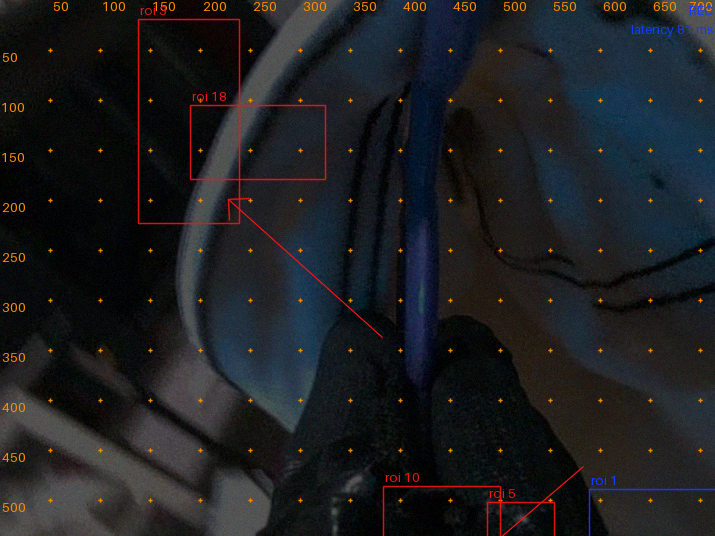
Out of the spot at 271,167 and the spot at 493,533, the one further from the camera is the spot at 271,167.
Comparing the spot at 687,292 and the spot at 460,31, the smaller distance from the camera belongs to the spot at 460,31.
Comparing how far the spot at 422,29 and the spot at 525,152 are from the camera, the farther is the spot at 525,152.
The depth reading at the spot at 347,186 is 8.8 cm.
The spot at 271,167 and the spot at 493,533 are 5.6 cm apart.
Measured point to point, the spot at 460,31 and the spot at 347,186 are 3.1 cm apart.
